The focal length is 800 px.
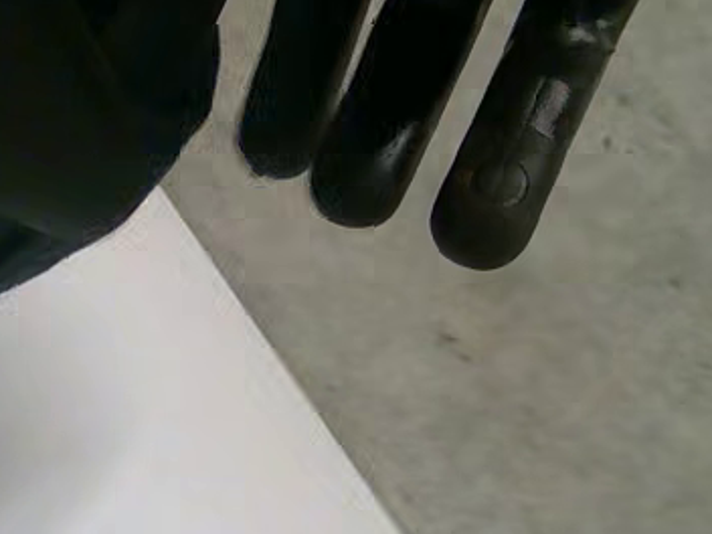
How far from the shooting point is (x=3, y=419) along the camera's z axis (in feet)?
0.90

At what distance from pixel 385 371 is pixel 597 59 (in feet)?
1.52

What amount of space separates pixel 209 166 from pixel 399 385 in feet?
0.67

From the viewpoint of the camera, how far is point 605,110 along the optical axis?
1.723ft

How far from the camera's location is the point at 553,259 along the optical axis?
1.787ft

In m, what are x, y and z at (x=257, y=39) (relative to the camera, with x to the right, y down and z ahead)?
(-0.068, -0.157, 0.541)

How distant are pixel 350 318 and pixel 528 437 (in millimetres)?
144

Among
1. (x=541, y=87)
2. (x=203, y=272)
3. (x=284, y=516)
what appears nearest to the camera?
(x=541, y=87)

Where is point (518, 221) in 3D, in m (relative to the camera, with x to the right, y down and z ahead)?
(0.023, -0.007, 0.120)

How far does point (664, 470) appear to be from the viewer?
22.04 inches

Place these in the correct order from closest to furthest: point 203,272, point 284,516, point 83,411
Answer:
point 83,411 < point 284,516 < point 203,272

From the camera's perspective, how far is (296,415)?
536mm

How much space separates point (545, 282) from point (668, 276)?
0.07m

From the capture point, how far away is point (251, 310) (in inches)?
22.58

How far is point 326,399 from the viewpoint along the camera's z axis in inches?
22.80

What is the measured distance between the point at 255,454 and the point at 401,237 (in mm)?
187

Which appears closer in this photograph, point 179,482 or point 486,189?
point 486,189

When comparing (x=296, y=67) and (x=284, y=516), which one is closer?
(x=296, y=67)

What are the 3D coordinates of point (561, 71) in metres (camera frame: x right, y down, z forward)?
(0.029, -0.028, 0.118)

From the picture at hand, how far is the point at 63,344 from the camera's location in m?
0.34

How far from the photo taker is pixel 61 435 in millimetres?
297

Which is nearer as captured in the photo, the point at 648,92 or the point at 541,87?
the point at 541,87

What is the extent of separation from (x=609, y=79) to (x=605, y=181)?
63mm
